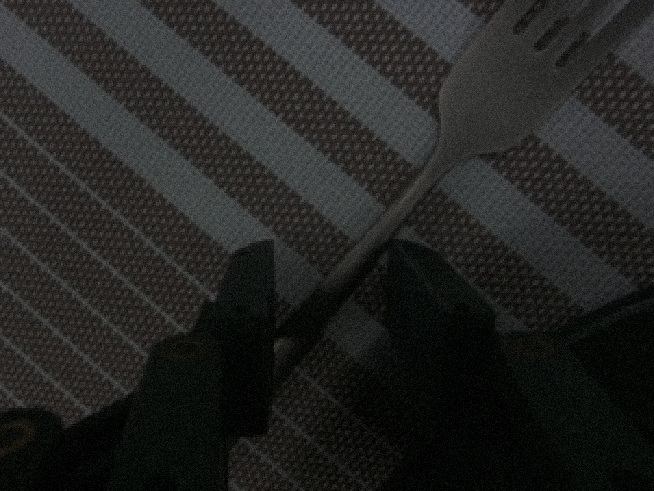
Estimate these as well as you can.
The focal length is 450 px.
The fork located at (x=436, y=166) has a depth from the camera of 10.9 centimeters.
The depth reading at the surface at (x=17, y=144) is 11.7 centimeters.
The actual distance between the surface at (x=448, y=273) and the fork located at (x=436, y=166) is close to 3.6 centimeters.
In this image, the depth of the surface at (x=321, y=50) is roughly 10.8 centimeters.
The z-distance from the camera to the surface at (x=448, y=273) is 8.2 centimeters.
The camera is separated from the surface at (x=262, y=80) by 11.0 centimeters.
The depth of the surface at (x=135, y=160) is 11.5 centimeters.
